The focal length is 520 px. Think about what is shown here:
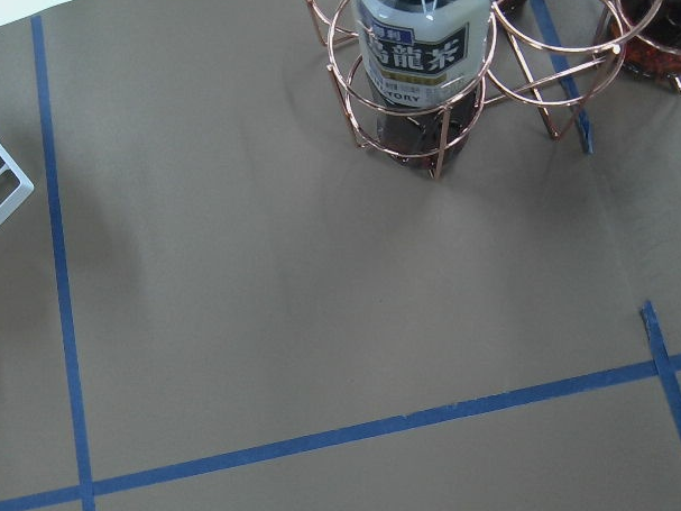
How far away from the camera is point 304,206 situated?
1.267ft

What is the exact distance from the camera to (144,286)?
0.40 metres

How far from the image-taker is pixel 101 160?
0.42 meters

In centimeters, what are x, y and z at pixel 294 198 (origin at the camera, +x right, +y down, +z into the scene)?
(-3.4, -4.2, 38.9)

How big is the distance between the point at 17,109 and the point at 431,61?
0.39m

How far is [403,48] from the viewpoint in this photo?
0.22 meters

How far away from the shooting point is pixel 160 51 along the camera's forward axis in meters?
0.43

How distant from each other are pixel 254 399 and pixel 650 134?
0.33 m

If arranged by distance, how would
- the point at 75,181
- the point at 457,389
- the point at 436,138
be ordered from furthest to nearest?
the point at 75,181 → the point at 457,389 → the point at 436,138

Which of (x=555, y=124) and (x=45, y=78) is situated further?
(x=45, y=78)

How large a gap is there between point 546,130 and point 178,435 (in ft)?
1.11

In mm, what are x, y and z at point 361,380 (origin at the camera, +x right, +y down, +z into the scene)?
(15, 85, 355)

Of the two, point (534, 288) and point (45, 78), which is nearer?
point (534, 288)

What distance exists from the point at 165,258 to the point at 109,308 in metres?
0.06

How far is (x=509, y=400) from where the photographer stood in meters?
0.34

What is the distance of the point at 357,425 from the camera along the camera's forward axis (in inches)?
13.80

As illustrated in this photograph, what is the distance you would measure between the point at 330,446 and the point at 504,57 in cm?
30.3

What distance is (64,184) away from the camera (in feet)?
1.39

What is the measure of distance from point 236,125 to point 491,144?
0.19 meters

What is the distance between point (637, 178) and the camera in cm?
35.0

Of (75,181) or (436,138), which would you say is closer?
(436,138)

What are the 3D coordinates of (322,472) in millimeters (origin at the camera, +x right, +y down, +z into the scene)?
(-12, 145, 349)

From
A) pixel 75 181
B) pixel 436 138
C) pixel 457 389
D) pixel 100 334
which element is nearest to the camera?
pixel 436 138
